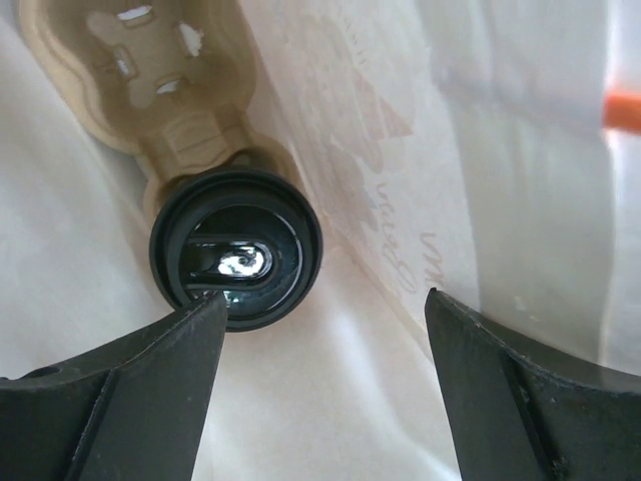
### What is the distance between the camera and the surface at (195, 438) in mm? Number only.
114

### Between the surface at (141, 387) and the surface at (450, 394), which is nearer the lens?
surface at (141, 387)

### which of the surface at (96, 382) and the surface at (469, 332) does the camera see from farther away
surface at (469, 332)

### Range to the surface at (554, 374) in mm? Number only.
68

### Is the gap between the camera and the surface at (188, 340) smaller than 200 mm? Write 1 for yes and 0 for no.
1

